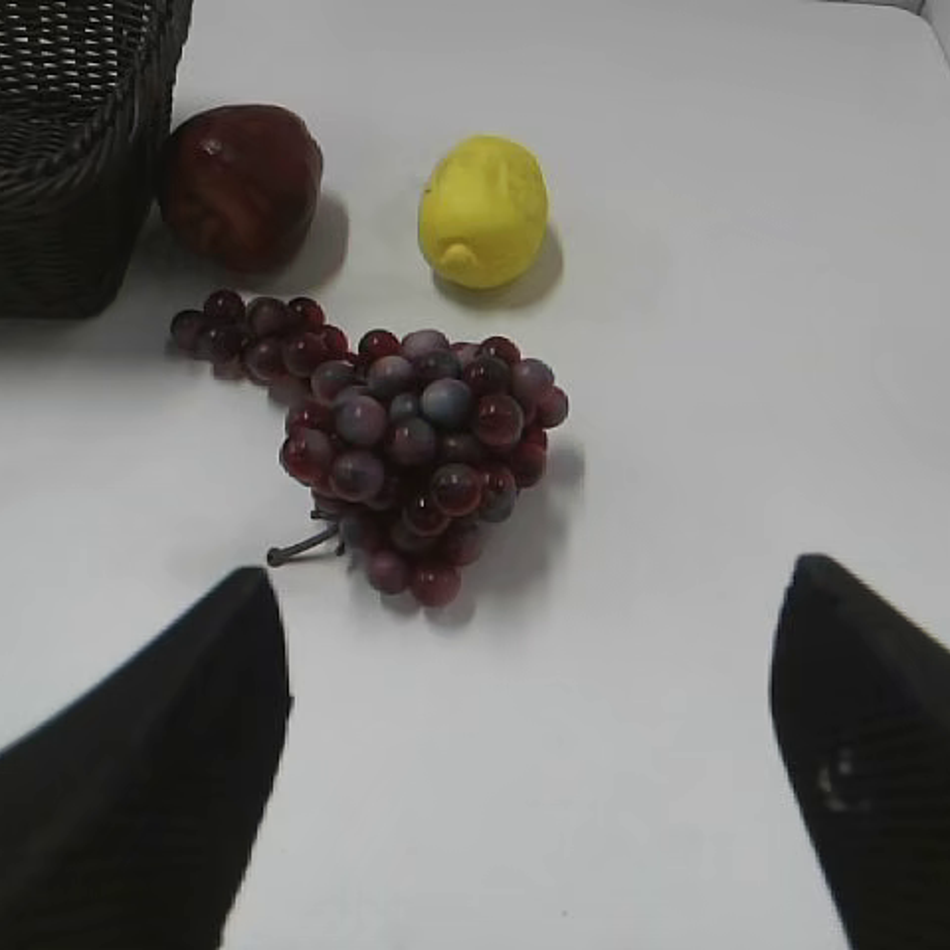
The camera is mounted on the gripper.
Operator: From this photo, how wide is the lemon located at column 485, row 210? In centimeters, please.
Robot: That'd be about 6.2 cm.
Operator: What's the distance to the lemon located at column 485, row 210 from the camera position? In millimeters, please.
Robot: I'd say 442 mm.
